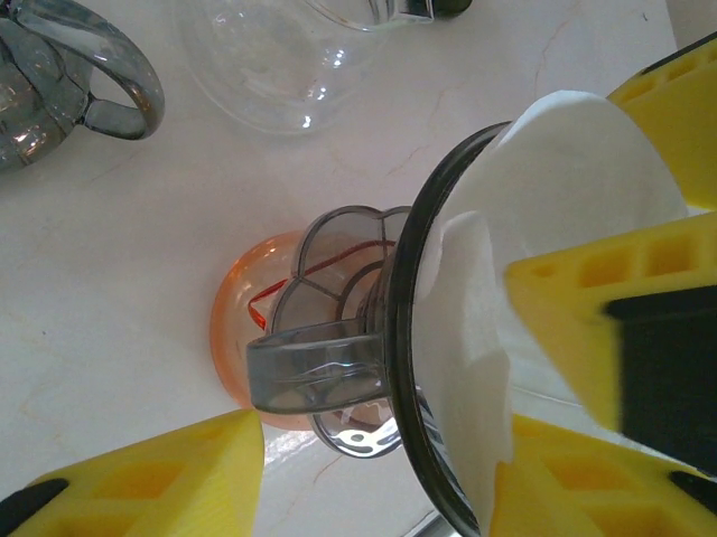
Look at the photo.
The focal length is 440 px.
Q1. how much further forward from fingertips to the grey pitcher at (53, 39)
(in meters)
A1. 0.076 meters along the approach axis.

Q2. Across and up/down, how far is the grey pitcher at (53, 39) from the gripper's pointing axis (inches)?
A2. Go 3.7 inches to the left and 3.0 inches up.

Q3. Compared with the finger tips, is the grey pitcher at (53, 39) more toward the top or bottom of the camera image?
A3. The grey pitcher at (53, 39) is closer to the top edge than the finger tips.

